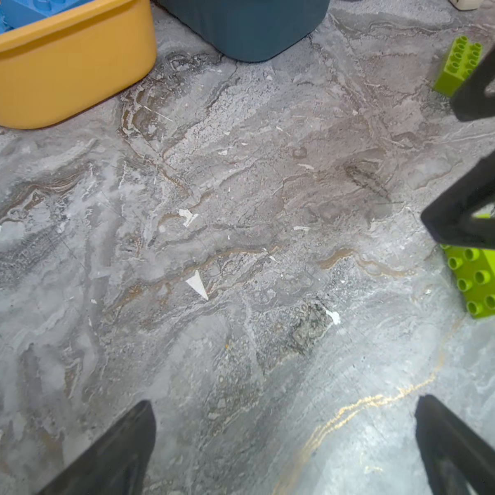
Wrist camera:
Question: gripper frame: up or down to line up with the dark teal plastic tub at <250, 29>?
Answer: Go up.

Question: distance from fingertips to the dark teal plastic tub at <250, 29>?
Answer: Estimated at 26.7 cm.

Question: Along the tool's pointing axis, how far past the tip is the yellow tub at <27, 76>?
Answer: Looks like 13.9 cm.

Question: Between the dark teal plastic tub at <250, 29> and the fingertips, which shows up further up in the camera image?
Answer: The dark teal plastic tub at <250, 29> is further up in the camera image.

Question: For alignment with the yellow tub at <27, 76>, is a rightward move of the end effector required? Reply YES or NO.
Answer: NO.

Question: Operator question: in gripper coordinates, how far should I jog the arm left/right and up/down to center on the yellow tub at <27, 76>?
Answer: It's 15.6 cm to the left and 10.3 cm up.

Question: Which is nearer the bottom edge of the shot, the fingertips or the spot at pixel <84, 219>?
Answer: The fingertips are nearer the bottom of the shot than the spot at pixel <84, 219>.

